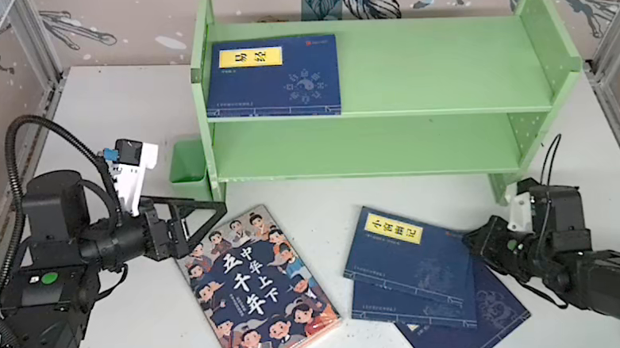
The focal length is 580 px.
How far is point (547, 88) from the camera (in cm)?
82.7
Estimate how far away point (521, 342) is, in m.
0.869
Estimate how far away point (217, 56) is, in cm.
84.5
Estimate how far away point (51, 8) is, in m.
1.148
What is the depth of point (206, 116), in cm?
78.7
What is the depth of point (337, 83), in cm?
81.2
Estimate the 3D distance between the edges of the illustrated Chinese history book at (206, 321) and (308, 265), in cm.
17.6
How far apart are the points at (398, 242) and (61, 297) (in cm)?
54.7
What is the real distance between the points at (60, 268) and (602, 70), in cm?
114.0
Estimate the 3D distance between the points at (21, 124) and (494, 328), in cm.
71.4
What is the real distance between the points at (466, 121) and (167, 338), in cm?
59.2
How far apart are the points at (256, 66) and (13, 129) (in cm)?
33.9
